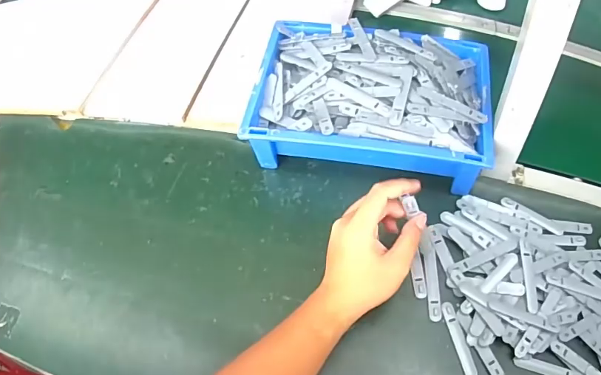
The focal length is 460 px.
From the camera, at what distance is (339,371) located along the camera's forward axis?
1.528ft

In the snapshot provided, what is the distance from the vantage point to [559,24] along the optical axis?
1.169 feet

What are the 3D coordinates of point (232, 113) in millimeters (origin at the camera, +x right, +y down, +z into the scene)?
(-101, -113, 672)

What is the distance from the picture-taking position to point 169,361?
1.607 ft

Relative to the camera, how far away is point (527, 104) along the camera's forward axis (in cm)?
45.6

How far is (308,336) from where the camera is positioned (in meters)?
0.414

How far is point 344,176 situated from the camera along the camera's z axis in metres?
0.607

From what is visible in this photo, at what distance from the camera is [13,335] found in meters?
0.526

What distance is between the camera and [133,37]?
2.656 feet

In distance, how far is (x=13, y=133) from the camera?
73.5 centimetres
